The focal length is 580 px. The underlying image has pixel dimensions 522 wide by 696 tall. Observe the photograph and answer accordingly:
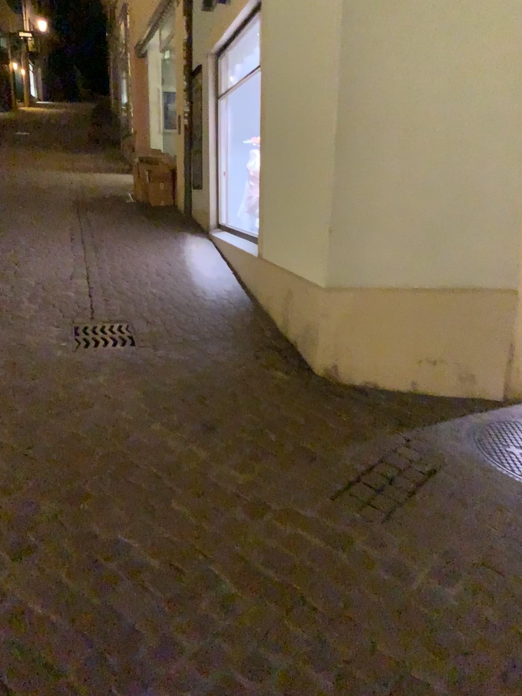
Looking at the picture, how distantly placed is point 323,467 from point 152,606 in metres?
0.97

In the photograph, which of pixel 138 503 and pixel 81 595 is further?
pixel 138 503

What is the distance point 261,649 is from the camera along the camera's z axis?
1.53 m

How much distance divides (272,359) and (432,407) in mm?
943

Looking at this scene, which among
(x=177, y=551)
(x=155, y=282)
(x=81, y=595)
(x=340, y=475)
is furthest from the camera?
(x=155, y=282)

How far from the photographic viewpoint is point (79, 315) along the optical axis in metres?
3.99

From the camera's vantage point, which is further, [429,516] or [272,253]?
[272,253]

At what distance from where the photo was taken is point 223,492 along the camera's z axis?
7.10ft

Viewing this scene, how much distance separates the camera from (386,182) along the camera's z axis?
294 cm

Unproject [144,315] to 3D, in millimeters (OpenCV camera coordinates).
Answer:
(-812, -175, 4047)

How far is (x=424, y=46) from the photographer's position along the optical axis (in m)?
2.80

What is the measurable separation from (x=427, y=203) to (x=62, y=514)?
2246mm

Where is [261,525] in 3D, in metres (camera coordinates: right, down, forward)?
(0.00, 0.64, 2.01)

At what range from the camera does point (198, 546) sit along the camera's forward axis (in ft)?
6.15

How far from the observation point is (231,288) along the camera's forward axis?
187 inches

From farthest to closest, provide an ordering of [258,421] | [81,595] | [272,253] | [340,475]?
[272,253]
[258,421]
[340,475]
[81,595]

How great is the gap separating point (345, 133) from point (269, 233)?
1.30 m

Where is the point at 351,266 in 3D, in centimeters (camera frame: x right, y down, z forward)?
(49, -40, 309)

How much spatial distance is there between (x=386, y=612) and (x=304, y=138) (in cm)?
245

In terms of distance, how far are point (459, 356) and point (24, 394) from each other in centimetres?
227

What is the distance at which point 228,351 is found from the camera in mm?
3482

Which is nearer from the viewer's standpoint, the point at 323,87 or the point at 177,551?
the point at 177,551

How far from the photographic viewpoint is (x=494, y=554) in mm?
1961
